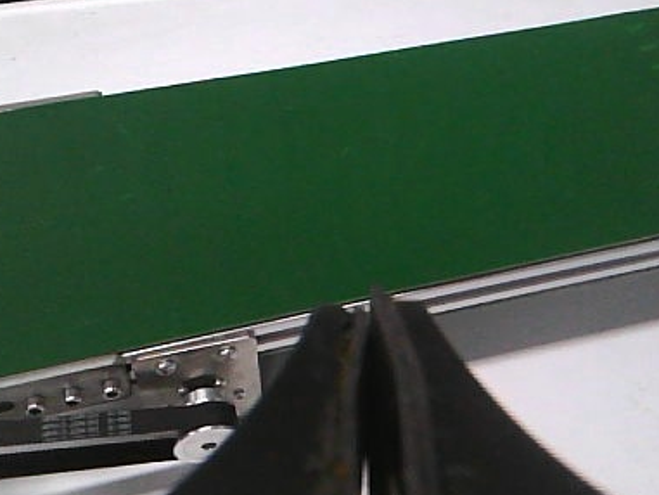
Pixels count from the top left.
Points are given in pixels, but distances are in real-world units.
[request] Find the distance between the spot at (x=407, y=369) and the spot at (x=571, y=366).
[reply] 0.348 m
[request] i need the depth for the spot at (x=61, y=364)
[reply] 0.342 m
[request] How much farther into the scene does the spot at (x=192, y=374) lie than the spot at (x=407, y=369)?
[reply] 0.267 m
[request] Find the real distance, not the image one, between the spot at (x=192, y=374) and the spot at (x=61, y=364).
[reply] 0.051 m
[request] Please tell me the depth of the spot at (x=571, y=366) as seen from the camera.
[reply] 0.419 m
